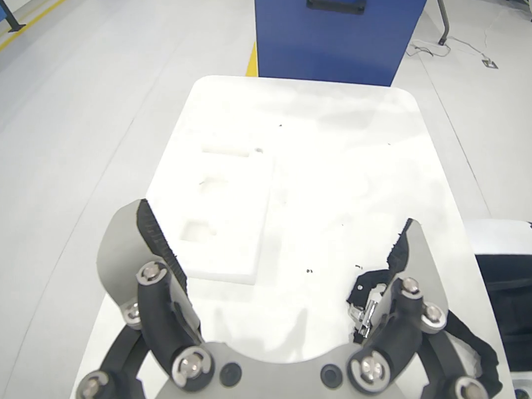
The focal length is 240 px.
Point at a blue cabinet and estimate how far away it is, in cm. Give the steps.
Position in the image: (336, 16)
Edges: (255, 12), (420, 14)
Span in the image = sqrt((420 - 255)^2 + (14 - 12)^2) = 165 px
Actual span: about 40.5 cm
Depth = focal length * actual span / span in the image = 240 * 40.5 / 165 = 58.9 cm
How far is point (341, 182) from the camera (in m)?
0.473
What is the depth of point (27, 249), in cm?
102.0
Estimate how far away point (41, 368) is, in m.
0.806
